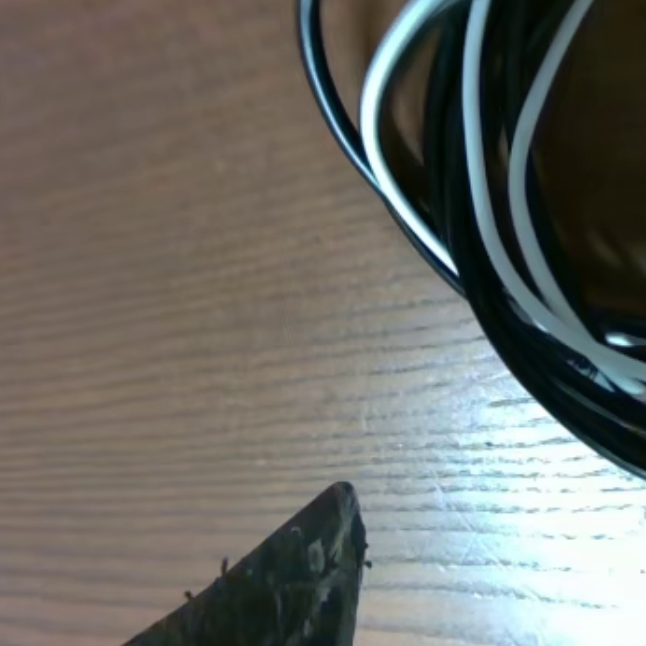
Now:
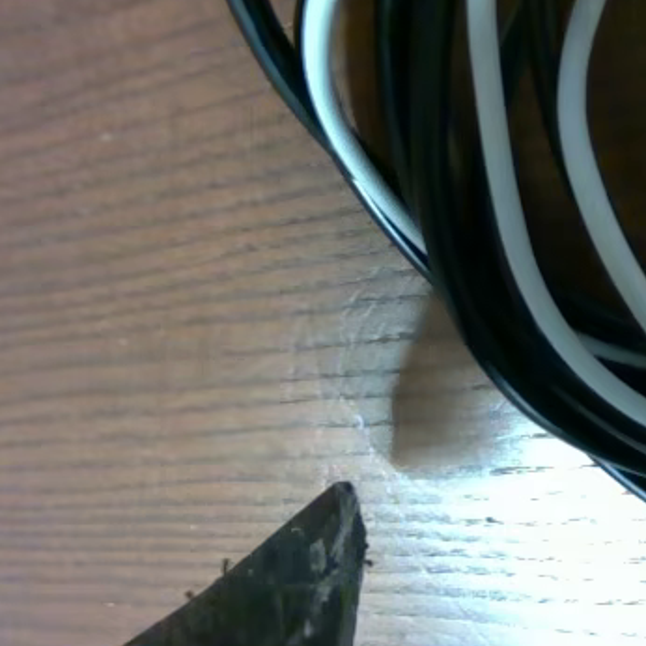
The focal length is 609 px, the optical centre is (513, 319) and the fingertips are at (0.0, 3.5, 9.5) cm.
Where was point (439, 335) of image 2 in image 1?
[449, 299]
